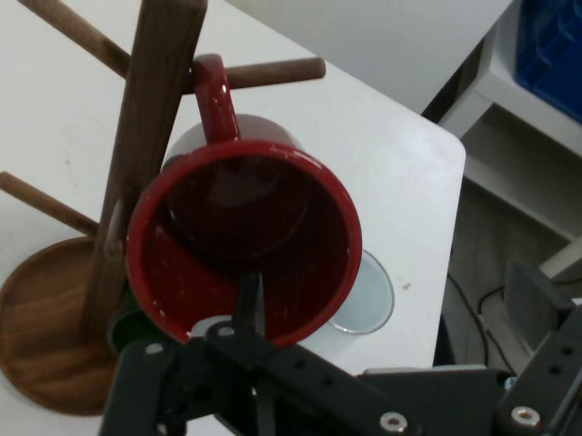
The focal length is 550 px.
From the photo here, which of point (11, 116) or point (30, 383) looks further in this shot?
point (11, 116)

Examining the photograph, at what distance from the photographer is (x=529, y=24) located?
1.262 m

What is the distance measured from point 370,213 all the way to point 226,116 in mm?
424

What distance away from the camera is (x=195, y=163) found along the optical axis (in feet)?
0.695

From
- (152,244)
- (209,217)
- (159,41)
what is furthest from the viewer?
(209,217)

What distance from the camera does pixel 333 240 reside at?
10.51 inches

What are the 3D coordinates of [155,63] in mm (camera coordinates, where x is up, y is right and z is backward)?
(60, -52, -213)

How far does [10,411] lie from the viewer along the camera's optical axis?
14.99 inches

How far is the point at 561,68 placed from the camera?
1.083 metres

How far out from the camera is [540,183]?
1.431m

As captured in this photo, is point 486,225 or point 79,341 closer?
point 79,341

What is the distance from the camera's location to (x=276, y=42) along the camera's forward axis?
0.743m

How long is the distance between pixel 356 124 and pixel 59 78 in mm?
354

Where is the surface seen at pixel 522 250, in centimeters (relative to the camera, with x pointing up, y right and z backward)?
(-9.7, 67.8, -162.8)

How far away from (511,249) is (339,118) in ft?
3.589

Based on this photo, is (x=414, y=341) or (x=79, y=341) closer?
(x=79, y=341)

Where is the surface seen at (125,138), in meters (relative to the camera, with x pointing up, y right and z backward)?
(0.035, -0.074, -0.246)

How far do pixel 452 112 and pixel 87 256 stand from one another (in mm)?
1006

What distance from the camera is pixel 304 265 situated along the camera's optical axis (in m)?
0.291

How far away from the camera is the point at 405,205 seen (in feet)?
2.172

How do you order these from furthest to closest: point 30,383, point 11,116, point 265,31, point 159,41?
point 265,31 → point 11,116 → point 30,383 → point 159,41

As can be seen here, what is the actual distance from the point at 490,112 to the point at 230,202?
137.3cm

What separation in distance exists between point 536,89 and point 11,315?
106.2 cm
